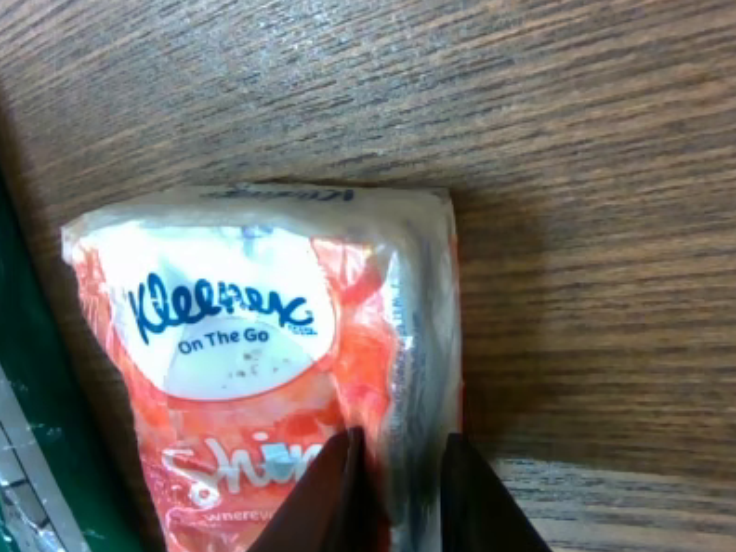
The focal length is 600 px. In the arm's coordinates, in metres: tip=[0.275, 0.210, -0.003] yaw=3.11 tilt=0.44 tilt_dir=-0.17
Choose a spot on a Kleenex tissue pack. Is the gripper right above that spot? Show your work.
Kleenex tissue pack: pixel (259, 346)
Spot straight below the gripper: (399, 462)
Error right in the image ≈ -0.017 m
Error up in the image ≈ 0.022 m
Image right, in the arm's axes = (cos(yaw), sin(yaw)) = (cos(3.11), sin(3.11)) = (-1.000, 0.032)
Image up, in the arm's axes = (-sin(yaw), cos(yaw)) = (-0.032, -1.000)
Move = error right × image right + error up × image up = -0.017 × (-1.000, 0.032) + 0.022 × (-0.032, -1.000) = (0.016, -0.023) m
New position = tip + move = (0.275, 0.210) + (0.016, -0.023) = (0.291, 0.187) m
Distance to move = √(0.016² + (-0.023)²) = 0.028 m
Lined up (within 0.02 m)? 0.028 ≥ 0.02, so no
